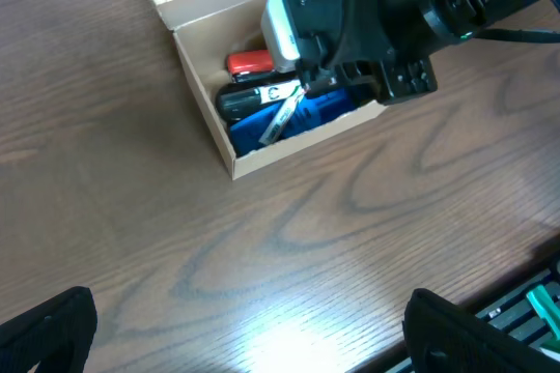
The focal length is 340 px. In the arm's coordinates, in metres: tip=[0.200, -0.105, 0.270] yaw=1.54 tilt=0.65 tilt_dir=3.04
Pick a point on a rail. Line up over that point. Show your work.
Rail: pixel (510, 321)
Where the gripper would land: (232, 267)
Error right in the image: about 0.297 m
Error up in the image: about -0.055 m
Image right, in the arm's axes = (cos(yaw), sin(yaw)) = (cos(1.54), sin(1.54)) = (0.031, 1.000)
Image up, in the arm's axes = (-sin(yaw), cos(yaw)) = (-1.000, 0.031)
Move = error right * image right + error up * image up = 0.297 * (0.031, 1.000) + (-0.055) * (-1.000, 0.031) = (0.064, 0.295) m
Target = tip + move = (0.200, -0.105) + (0.064, 0.295) = (0.264, 0.190) m
Distance to move = sqrt(0.064^2 + 0.295^2) = 0.302 m
Lined up to begin with (within 0.02 m)? 0.302 >= 0.02, so no
